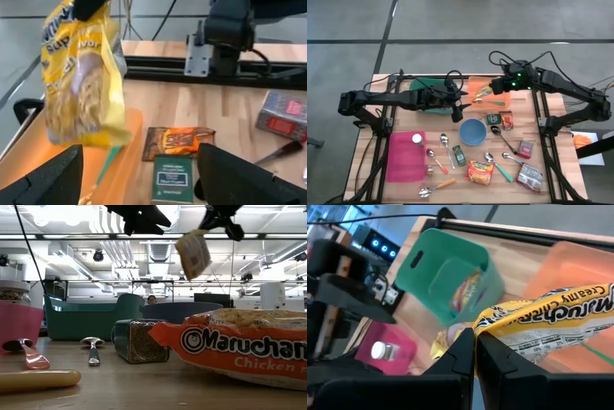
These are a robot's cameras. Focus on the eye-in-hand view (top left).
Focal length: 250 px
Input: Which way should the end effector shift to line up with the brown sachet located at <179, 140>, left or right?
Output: right
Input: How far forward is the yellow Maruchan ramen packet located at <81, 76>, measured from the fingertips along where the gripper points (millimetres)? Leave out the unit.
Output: 59
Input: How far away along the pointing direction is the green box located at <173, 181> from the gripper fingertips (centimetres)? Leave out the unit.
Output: 21.3
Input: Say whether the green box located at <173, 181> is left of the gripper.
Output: no
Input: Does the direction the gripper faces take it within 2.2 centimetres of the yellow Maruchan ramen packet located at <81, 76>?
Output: no
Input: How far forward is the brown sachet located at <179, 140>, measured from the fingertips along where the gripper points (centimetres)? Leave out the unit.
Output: 29.5
